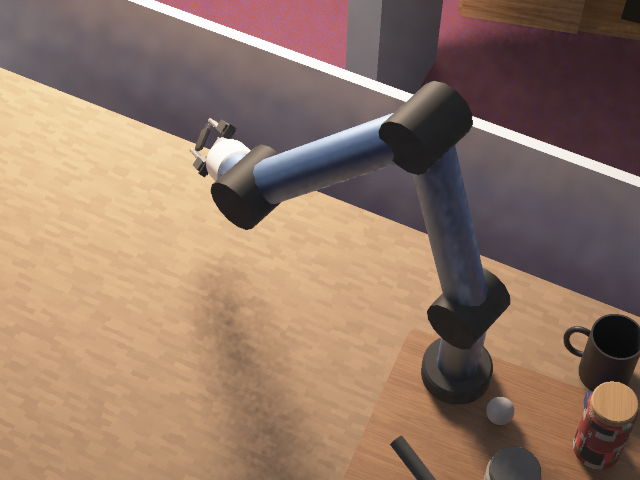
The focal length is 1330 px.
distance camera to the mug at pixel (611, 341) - 6.8 ft
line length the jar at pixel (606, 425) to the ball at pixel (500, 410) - 0.6 ft
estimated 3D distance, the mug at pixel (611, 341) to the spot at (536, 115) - 4.3 ft
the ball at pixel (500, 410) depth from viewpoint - 6.6 ft
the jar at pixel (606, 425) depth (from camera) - 6.2 ft
